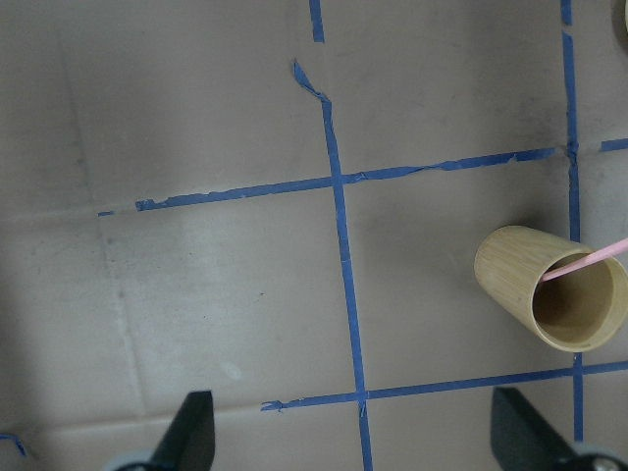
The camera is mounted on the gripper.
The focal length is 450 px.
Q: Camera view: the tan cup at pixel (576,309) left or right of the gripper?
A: Right
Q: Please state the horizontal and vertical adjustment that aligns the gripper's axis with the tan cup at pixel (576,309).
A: Right 8.5 in / down 1.1 in
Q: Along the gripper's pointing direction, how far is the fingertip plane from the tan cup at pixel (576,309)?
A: 9.3 in
